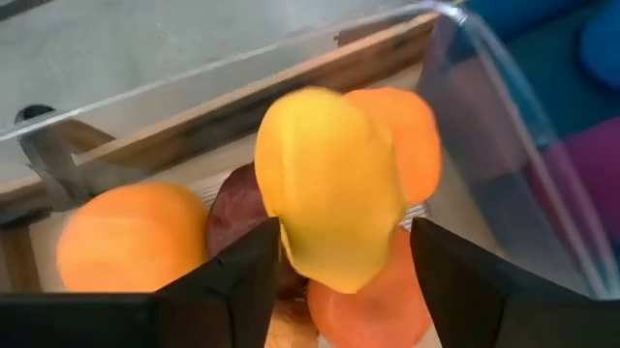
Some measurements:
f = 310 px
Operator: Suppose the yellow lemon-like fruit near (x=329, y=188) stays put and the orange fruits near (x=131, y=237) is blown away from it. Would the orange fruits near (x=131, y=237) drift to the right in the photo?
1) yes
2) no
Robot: 2
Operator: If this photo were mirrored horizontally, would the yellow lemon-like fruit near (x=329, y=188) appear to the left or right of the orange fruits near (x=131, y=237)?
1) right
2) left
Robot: 2
